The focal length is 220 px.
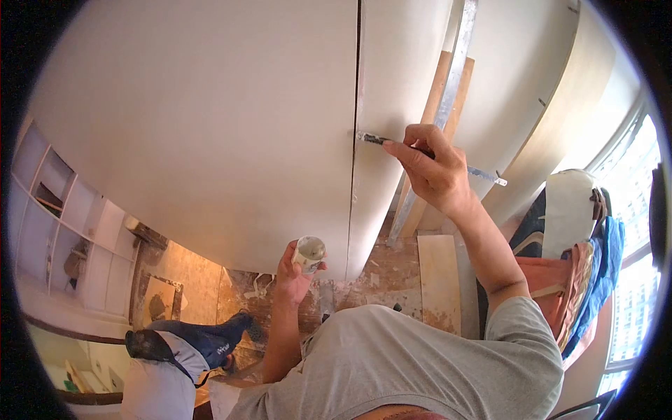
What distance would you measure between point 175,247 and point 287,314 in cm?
195.5

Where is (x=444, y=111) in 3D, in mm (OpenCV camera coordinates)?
(445, -438, 740)

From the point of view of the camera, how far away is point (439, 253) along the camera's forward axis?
64.85 inches

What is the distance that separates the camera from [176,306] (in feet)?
4.86

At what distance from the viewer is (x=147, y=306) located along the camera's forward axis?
1.37 meters

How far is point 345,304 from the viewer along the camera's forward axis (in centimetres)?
154.3

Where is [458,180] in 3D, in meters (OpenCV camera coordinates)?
(0.150, -0.045, 0.234)

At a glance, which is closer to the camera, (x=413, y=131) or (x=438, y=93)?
(x=413, y=131)

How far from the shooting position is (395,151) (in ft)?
0.88

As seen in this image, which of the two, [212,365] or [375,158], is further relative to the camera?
[212,365]

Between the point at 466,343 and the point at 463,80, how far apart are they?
3.072 feet

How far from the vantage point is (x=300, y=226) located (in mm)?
1518

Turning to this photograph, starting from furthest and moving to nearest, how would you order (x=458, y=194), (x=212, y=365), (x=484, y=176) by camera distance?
1. (x=212, y=365)
2. (x=484, y=176)
3. (x=458, y=194)

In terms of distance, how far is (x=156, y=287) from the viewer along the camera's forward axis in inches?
59.84

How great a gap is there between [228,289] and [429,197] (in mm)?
1811

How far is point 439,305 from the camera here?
57.33 inches

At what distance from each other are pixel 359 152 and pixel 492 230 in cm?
26.2

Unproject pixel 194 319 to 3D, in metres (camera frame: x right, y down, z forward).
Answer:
(-1.258, 0.904, 1.439)

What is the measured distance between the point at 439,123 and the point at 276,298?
35.57 inches

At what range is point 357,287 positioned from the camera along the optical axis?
160.0 cm

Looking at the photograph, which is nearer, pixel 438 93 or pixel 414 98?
pixel 414 98

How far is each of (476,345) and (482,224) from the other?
19.4 cm

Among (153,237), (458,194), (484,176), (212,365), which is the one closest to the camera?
(458,194)
